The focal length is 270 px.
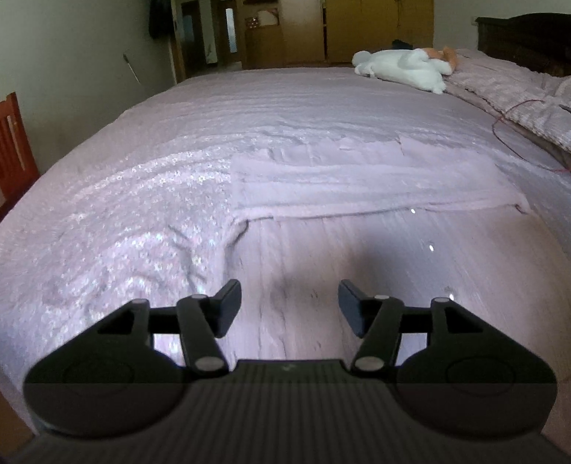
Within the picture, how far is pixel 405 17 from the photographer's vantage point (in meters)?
2.08

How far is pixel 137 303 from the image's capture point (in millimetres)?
89

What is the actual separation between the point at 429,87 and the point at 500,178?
29.85 inches

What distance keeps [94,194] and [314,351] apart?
0.45 metres

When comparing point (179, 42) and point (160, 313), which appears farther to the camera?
point (179, 42)

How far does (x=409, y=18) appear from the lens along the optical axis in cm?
208.1

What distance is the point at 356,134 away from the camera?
1.714ft

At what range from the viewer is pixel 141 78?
2.22 meters

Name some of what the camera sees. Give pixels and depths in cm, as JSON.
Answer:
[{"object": "pale pink garment", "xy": [359, 183], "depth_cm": 37.1}, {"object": "pink bed", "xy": [138, 168], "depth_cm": 45.4}]

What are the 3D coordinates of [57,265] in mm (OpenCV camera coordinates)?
(-309, 49, 275)

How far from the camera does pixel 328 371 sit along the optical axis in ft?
0.20

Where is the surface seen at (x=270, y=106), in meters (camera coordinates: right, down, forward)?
(-0.042, -0.350, 0.707)

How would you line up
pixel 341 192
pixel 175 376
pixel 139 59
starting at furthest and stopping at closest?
1. pixel 139 59
2. pixel 341 192
3. pixel 175 376

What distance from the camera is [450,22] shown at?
1779 mm

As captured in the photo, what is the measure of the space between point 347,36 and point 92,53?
2.44 meters

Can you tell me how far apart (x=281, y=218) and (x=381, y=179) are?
0.544 ft

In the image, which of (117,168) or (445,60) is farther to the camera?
(445,60)

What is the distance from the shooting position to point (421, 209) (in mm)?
326
